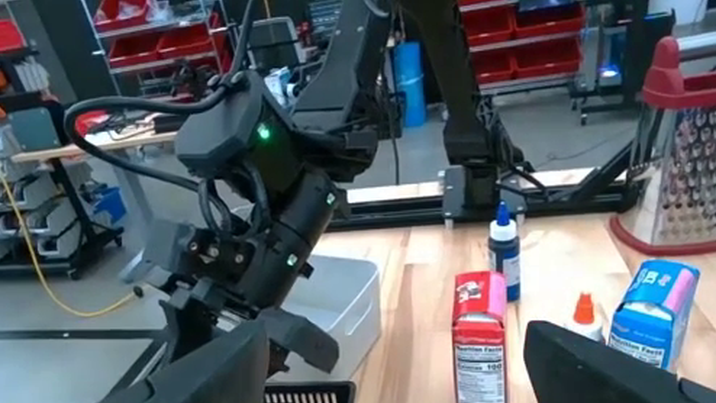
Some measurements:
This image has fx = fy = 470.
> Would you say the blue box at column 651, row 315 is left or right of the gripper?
It's right for the blue box at column 651, row 315.
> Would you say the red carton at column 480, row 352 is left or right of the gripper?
It's right for the red carton at column 480, row 352.
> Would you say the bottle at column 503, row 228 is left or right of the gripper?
It's right for the bottle at column 503, row 228.
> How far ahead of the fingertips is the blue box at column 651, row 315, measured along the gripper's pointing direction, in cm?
18.5 cm along the approach axis.
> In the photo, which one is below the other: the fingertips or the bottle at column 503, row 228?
The fingertips appear below the bottle at column 503, row 228 in the photo.
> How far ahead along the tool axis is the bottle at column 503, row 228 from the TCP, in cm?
Estimated 39.9 cm.
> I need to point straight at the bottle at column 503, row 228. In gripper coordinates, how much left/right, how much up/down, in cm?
In the gripper's own frame, pointing the fingers straight at the bottle at column 503, row 228 calls for a shift of 14.8 cm right and 8.3 cm down.
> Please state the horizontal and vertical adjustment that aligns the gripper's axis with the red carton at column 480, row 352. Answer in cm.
You'd move 8.0 cm right and 12.4 cm down.
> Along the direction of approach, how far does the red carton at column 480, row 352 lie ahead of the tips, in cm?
The red carton at column 480, row 352 is 20.6 cm ahead.
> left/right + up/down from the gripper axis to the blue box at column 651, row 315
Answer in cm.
The gripper should go 18.6 cm right and 8.3 cm down.
